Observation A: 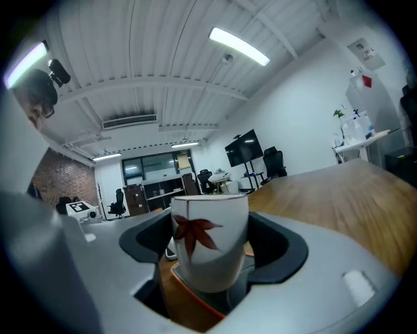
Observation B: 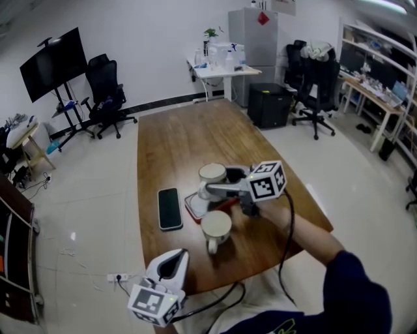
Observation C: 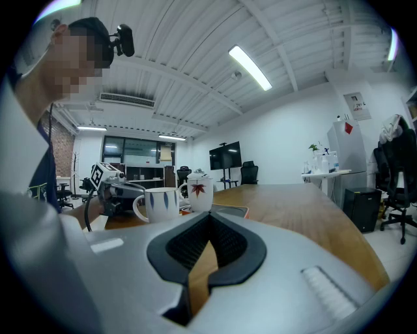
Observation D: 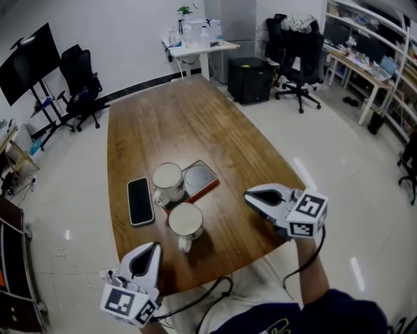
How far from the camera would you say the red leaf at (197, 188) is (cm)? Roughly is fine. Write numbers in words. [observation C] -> Twenty-five centimetres.
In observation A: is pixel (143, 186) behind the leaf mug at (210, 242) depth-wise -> Yes.
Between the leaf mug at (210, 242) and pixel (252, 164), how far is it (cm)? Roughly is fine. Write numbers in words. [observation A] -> Two hundred ninety-seven centimetres.
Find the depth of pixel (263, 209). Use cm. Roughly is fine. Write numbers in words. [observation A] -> Twenty-nine centimetres.
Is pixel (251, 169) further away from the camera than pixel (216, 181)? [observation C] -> No.
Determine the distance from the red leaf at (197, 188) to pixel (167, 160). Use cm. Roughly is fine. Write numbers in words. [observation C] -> Four hundred eighty-four centimetres.
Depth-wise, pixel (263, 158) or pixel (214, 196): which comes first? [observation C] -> Pixel (214, 196).
